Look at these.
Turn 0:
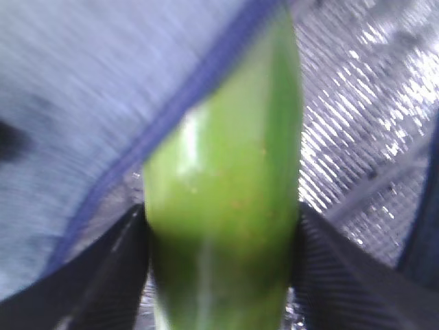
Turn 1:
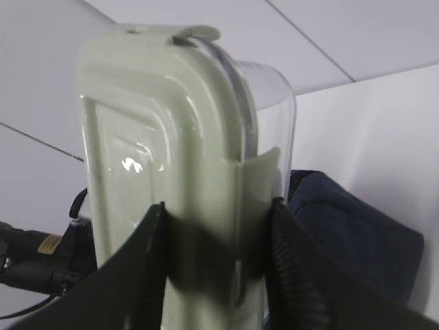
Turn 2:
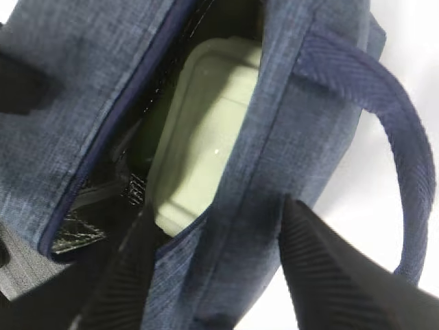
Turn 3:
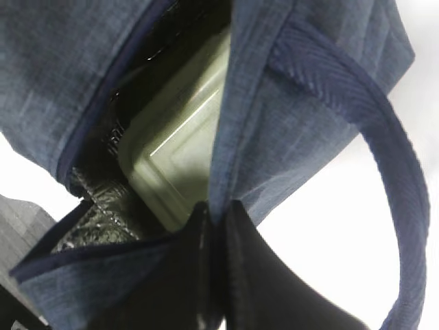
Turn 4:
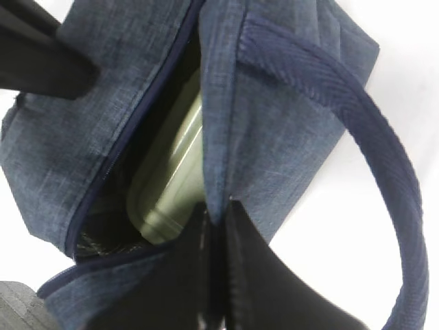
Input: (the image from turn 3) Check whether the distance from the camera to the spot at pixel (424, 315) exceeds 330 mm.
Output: nope
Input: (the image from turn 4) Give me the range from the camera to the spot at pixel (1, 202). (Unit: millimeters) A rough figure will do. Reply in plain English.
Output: 382 mm, roughly.
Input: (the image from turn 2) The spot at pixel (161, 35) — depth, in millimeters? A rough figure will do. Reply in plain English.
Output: It's about 135 mm away.
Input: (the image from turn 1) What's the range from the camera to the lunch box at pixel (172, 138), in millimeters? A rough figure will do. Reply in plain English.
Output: Approximately 97 mm.
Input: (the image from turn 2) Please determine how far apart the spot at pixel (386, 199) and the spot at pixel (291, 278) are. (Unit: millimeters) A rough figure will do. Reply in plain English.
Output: Just about 177 mm.
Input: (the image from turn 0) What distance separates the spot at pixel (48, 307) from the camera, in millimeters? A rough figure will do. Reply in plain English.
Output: Its depth is about 62 mm.
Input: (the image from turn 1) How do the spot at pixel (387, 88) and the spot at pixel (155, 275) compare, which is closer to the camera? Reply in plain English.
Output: Looks like the spot at pixel (155, 275).
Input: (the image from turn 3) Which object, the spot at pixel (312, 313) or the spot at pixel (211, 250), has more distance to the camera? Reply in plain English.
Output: Farther: the spot at pixel (211, 250)
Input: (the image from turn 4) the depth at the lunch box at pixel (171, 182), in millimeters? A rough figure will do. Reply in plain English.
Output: Estimated at 127 mm.
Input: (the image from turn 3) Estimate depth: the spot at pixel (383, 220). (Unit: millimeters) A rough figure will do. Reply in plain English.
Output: 267 mm from the camera.
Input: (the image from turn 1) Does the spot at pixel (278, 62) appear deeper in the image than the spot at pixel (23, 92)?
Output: nope
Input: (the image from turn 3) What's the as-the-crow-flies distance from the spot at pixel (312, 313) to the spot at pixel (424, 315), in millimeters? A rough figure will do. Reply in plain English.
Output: 259 mm
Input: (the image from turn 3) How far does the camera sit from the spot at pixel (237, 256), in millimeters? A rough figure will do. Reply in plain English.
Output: Depth: 82 mm.
